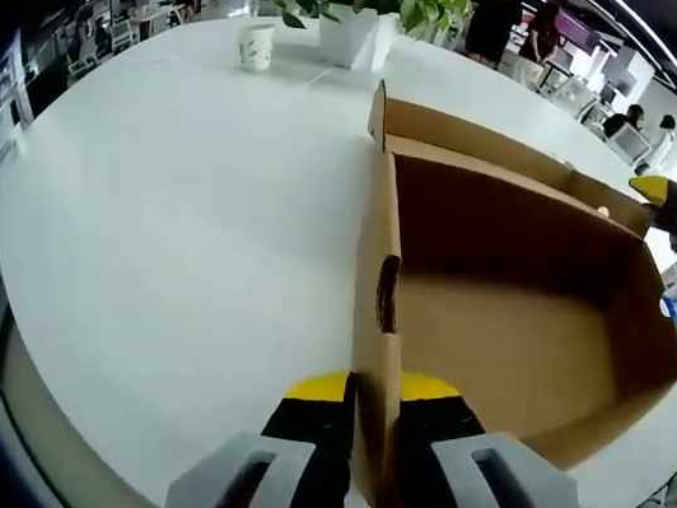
- the shoe box @ (517, 294) depth from viewpoint: 0.182 metres.
- viewer distance to the white bench @ (173, 231): 0.194 metres.
- the spot at (587, 164) z-depth: 0.396 metres.
- distance from camera to the spot at (538, 175): 0.263 metres.
- distance from camera to the spot at (452, 271): 0.187 metres.
- the spot at (376, 332) camera range: 0.093 metres.
